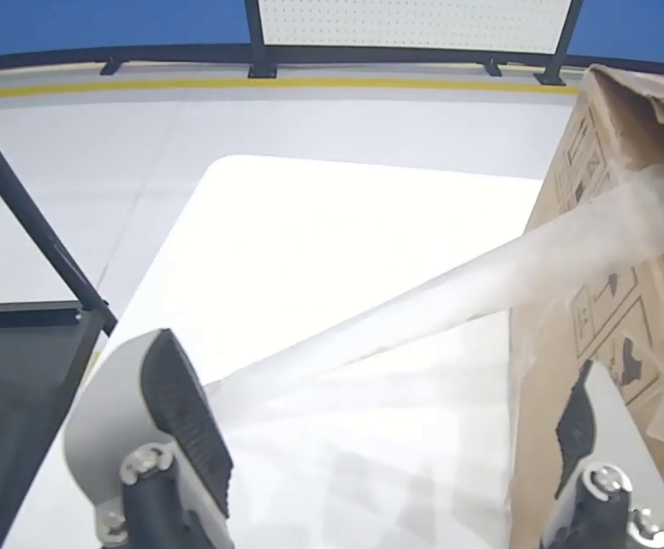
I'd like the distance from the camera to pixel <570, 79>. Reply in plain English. Pixel <570, 79> is at a depth of 2.18 metres.
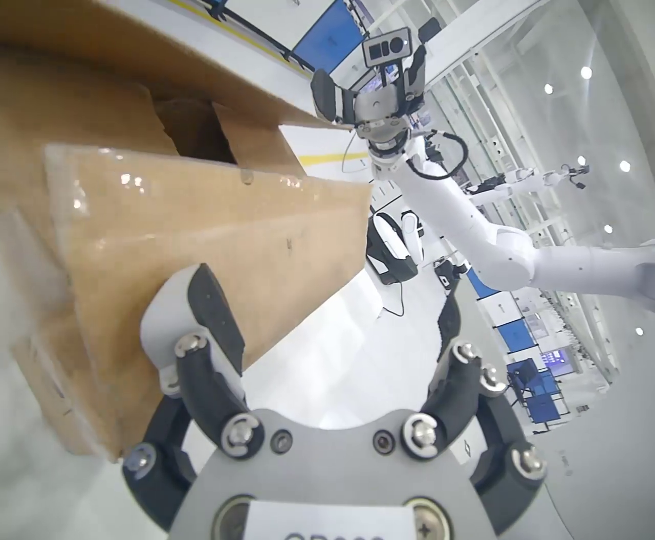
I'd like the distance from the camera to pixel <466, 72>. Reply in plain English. Pixel <466, 72> is at a depth of 5.03 metres.
